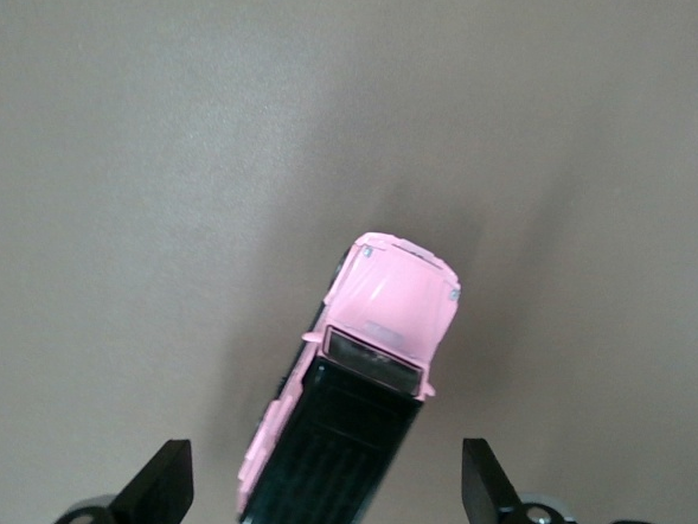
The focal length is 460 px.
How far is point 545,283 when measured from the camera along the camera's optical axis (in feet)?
0.71

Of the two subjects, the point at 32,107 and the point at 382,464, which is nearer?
the point at 382,464

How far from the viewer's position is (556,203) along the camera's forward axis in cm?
21.4

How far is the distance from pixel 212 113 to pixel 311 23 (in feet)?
0.19

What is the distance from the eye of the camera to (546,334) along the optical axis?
0.722ft

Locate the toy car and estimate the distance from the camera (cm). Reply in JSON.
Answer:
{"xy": [351, 404], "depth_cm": 16.3}

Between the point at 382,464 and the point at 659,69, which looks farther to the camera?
the point at 659,69

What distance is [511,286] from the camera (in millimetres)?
216

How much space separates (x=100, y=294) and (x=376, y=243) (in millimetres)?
125

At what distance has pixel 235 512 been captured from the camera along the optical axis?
218 mm

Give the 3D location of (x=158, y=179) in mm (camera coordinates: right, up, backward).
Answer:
(-83, 36, -202)

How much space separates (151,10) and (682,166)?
25.0 cm

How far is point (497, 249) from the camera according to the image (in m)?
0.21

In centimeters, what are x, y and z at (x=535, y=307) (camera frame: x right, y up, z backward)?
(8.9, -2.2, -21.8)

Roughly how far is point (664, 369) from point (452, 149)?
0.508ft

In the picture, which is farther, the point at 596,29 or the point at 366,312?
the point at 596,29

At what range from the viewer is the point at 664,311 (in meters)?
0.22

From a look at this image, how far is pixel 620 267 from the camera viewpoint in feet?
0.72
